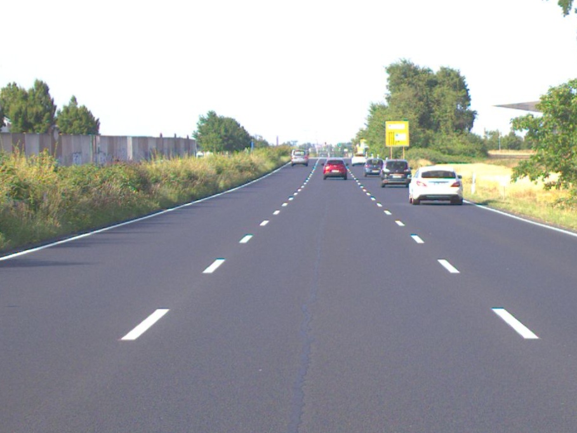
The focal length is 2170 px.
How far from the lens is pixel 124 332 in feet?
64.4

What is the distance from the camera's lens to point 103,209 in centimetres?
5250

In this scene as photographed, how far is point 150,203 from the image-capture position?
213 feet

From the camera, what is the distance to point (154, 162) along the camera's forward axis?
75549 mm

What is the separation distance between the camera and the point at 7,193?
134 feet
